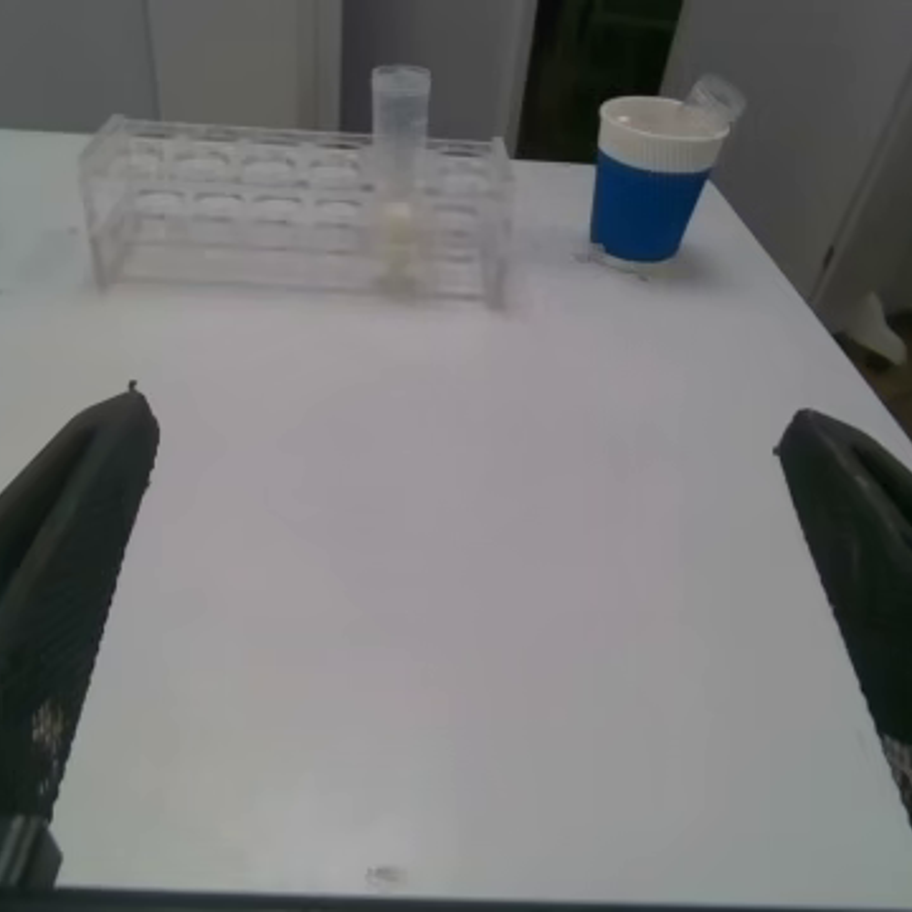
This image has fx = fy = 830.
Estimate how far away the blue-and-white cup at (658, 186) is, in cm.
51.2
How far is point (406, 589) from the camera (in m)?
0.319
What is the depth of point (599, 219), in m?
0.531
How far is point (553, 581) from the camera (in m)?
0.328
